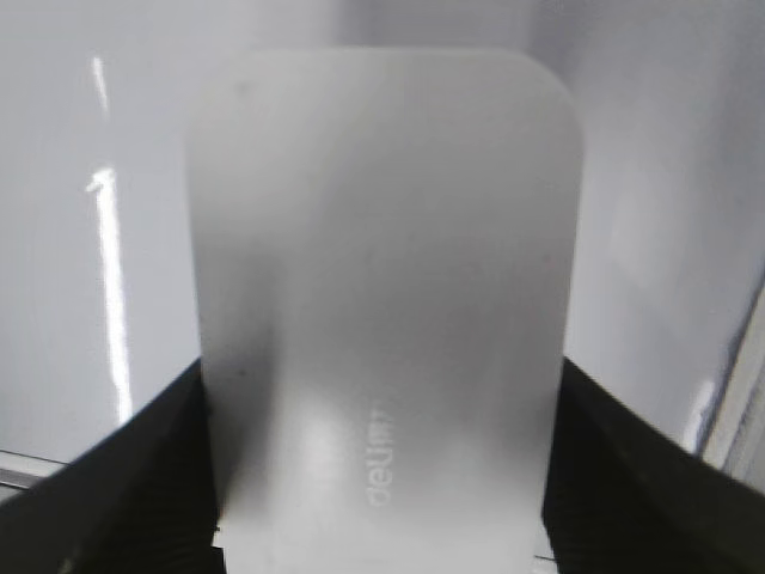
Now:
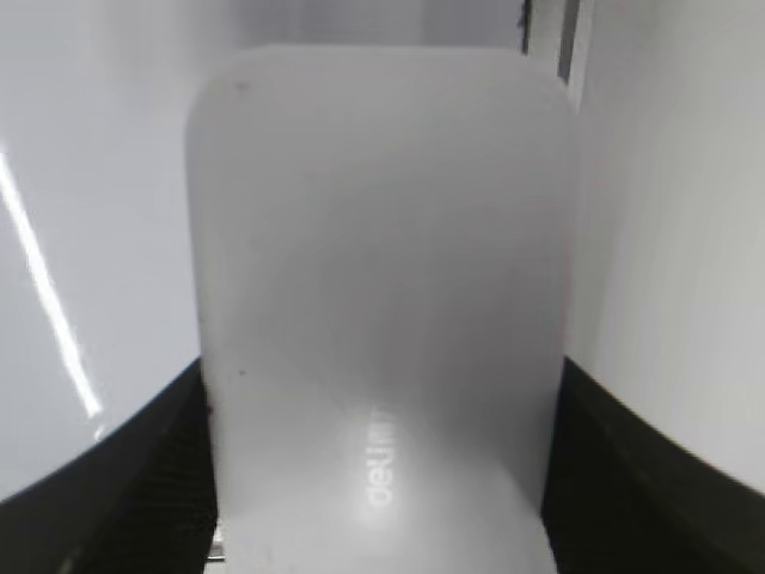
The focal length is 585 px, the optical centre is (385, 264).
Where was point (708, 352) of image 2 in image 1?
out of view
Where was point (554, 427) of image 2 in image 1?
on the gripper
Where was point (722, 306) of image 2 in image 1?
out of view
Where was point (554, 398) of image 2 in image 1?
on the gripper
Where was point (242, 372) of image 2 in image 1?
moved
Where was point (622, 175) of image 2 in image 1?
out of view
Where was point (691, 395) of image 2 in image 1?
out of view
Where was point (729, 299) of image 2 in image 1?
out of view
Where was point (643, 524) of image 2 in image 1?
on the gripper
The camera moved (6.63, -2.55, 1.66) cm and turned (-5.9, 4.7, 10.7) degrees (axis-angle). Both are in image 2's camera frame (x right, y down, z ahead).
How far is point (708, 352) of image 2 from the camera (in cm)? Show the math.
In image 1: out of view, so can't triangulate
Estimated depth ~ 22.0 cm
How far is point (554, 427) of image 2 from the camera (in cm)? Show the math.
In image 1: it moves with the camera, so can't triangulate
Estimated depth ~ 10.1 cm
